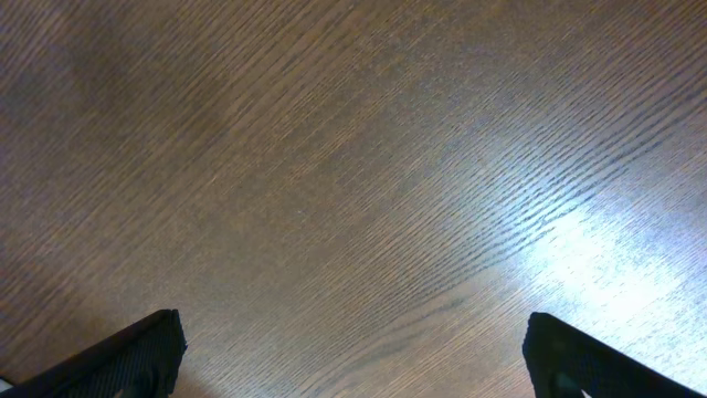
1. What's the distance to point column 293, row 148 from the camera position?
207 mm.
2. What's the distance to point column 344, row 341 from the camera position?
244 mm.
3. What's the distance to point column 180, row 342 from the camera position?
95 mm.
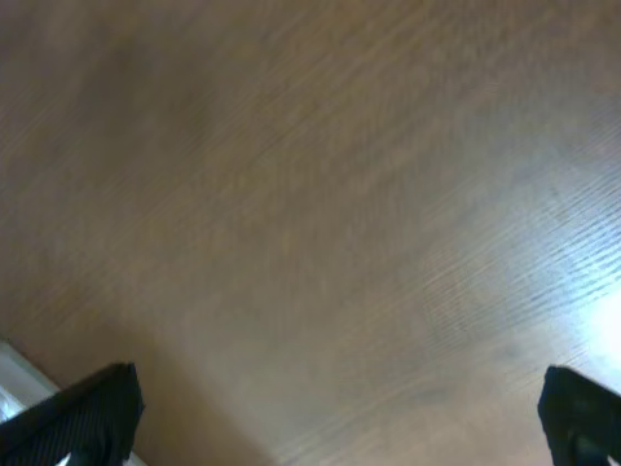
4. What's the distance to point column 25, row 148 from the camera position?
244 mm.
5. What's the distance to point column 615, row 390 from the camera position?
243 mm.
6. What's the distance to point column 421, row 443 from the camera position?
268 mm.
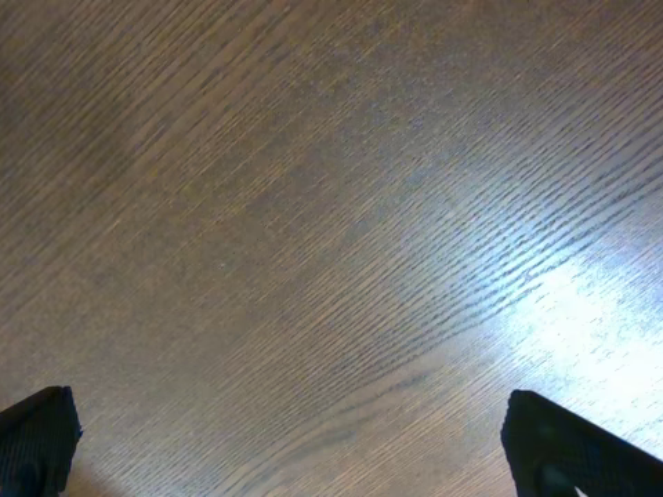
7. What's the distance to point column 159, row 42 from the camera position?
182 mm.
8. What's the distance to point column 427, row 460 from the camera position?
265 mm.
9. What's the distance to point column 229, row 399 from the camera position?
234 mm.
